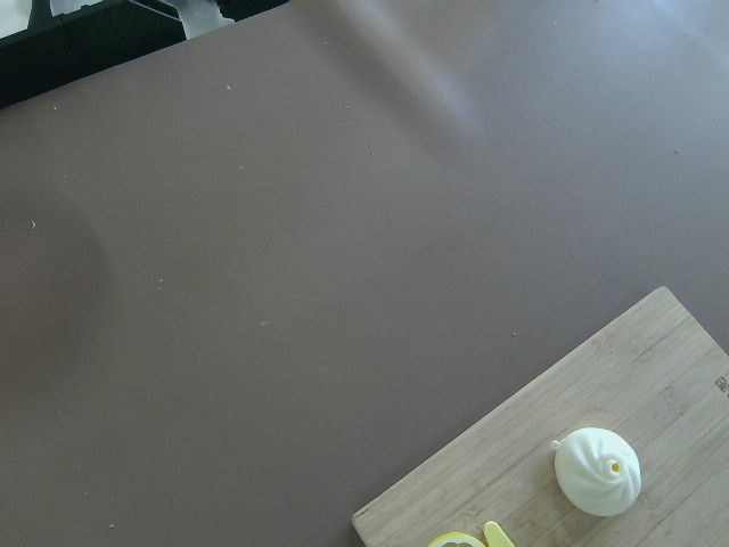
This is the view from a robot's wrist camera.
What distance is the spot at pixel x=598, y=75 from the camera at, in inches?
22.6 in
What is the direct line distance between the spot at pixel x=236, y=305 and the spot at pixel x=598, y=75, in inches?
17.9 in
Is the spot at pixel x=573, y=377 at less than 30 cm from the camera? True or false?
false
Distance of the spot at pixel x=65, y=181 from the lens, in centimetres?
46.6 cm
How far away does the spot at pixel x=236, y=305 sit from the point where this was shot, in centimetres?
43.6 cm
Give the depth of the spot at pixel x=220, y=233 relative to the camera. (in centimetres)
46.0 cm
